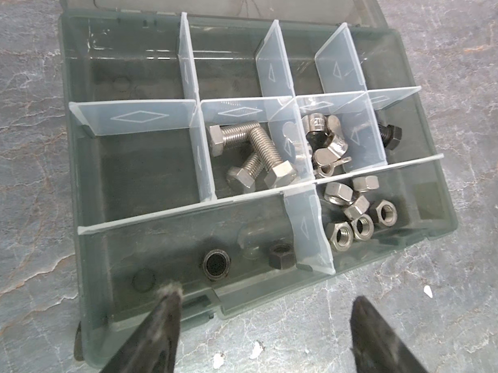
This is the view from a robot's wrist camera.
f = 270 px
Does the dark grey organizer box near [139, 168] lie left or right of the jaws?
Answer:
Left
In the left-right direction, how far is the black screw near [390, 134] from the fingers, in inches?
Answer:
Right: 5.3 inches
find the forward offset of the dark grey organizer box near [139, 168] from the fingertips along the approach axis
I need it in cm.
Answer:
12.2 centimetres
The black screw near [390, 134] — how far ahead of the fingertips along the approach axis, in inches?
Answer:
7.9 inches
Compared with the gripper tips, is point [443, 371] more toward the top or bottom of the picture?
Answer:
Bottom
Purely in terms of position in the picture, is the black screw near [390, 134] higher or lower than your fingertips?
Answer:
Higher
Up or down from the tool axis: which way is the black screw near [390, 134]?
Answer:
Down
